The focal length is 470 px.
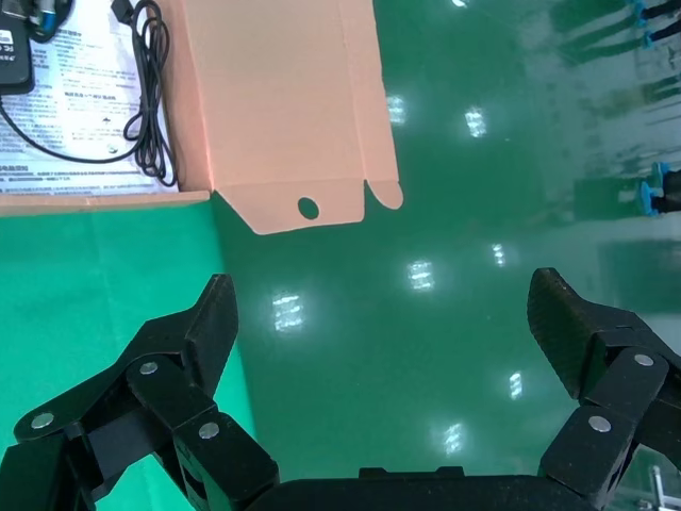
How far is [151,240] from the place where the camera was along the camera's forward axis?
39.1 cm

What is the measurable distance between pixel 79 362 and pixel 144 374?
29.0cm

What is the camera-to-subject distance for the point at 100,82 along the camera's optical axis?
14.78 inches

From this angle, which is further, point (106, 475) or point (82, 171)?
point (82, 171)

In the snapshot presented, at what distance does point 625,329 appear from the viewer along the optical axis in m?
0.111

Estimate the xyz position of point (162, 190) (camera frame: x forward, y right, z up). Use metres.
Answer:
(0.394, -0.150, 0.055)

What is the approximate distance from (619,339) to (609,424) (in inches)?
1.42

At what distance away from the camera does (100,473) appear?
3.71 inches

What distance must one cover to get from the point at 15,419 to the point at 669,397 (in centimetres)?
36.8

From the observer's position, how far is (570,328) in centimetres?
12.1

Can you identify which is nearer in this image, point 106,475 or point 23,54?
point 106,475

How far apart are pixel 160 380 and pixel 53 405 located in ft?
0.067

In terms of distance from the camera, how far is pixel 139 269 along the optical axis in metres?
0.381

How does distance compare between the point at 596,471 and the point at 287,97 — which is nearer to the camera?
the point at 596,471

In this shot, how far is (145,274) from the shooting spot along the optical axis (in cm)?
38.3

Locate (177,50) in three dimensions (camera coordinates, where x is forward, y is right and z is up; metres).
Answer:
(0.385, -0.134, 0.169)

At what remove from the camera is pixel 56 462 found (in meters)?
0.078

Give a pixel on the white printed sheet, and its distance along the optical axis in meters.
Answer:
[60,138], 0.350 meters
